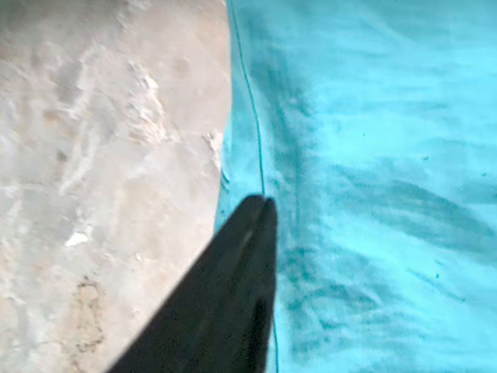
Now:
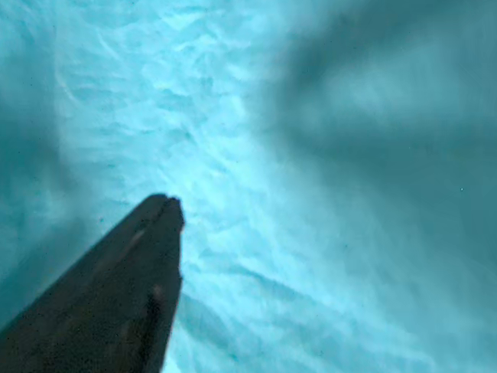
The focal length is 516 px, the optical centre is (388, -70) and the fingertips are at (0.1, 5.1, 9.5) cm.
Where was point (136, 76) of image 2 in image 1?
[496, 18]
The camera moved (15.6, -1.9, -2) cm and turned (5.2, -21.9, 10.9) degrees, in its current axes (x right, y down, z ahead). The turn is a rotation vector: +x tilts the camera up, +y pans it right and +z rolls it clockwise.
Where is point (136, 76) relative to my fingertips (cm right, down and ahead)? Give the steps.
Same point in image 1: (496, 18)
Lens distortion: small
Without the rotation = (496, 18) rotated by (-5.2, 21.9, -10.9) degrees = (761, 40)
Parallax in x = 761 - 136 = 625 px
Pixels from centre = 761 - 388 = 373 px
Depth = (focal length · move right - pixels from centre · move ahead) / parallax = (516 · 15.6 - 373 · (-2)) / 625 = (8049.6 - (-746)) / 625 = 8795.6 / 625 = 14.1 cm
Right of the camera ≈ -6.9 cm
Down from the camera ≈ 3.7 cm
Offset = (right, down, depth) - fingertips = (-6.9, 3.7, 14.1) - (0.1, 5.1, 9.5) = (-7.0, -1.4, 4.6) cm
Between the fingers? no
